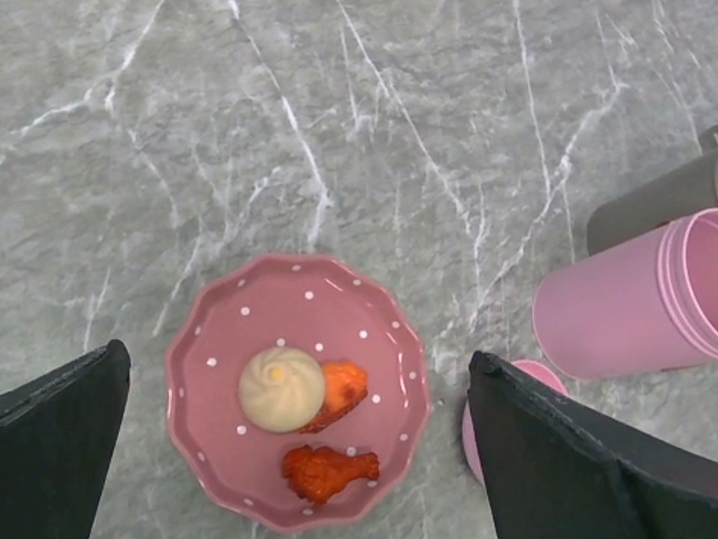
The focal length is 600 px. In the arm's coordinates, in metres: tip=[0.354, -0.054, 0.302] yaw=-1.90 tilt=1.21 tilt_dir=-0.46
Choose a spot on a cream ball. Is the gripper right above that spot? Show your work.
Cream ball: pixel (283, 382)
Going straight down, the gripper lands at: (183, 434)
Offset right in the picture ≈ 0.058 m
Offset up in the picture ≈ 0.032 m
Picture right, in the arm's axes = (cos(yaw), sin(yaw)) = (cos(-1.90), sin(-1.90)) = (-0.323, -0.946)
Picture up, in the arm's axes = (-sin(yaw), cos(yaw)) = (0.946, -0.323)
Move = offset right * picture right + offset up * picture up = 0.058 * (-0.323, -0.946) + 0.032 * (0.946, -0.323) = (0.012, -0.065) m
New position = tip + move = (0.354, -0.054) + (0.012, -0.065) = (0.366, -0.119) m
Length of the move = sqrt(0.012^2 + (-0.065)^2) = 0.066 m
Lined up (within 0.02 m)? 0.066 >= 0.02, so no
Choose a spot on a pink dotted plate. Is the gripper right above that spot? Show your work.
Pink dotted plate: pixel (303, 302)
Going straight down, the gripper lands at: (183, 434)
Offset right in the picture ≈ 0.083 m
Offset up in the picture ≈ 0.101 m
Picture right, in the arm's axes = (cos(yaw), sin(yaw)) = (cos(-1.90), sin(-1.90)) = (-0.323, -0.946)
Picture up, in the arm's axes = (-sin(yaw), cos(yaw)) = (0.946, -0.323)
Move = offset right * picture right + offset up * picture up = 0.083 * (-0.323, -0.946) + 0.101 * (0.946, -0.323) = (0.069, -0.111) m
New position = tip + move = (0.354, -0.054) + (0.069, -0.111) = (0.423, -0.165) m
Length of the move = sqrt(0.069^2 + (-0.111)^2) = 0.131 m
Lined up (within 0.02 m)? 0.131 >= 0.02, so no
